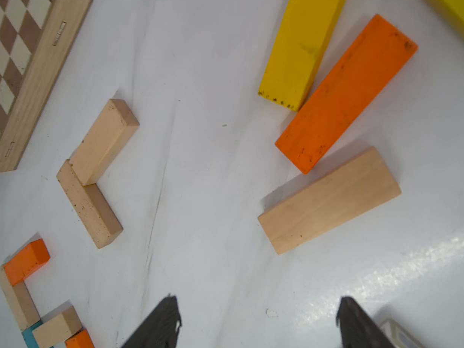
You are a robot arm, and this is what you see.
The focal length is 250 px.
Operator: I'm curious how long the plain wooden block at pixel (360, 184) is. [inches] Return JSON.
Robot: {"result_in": 3.5}
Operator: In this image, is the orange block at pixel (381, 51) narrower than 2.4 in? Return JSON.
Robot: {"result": true}
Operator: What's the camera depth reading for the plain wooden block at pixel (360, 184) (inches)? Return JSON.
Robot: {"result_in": 6.0}
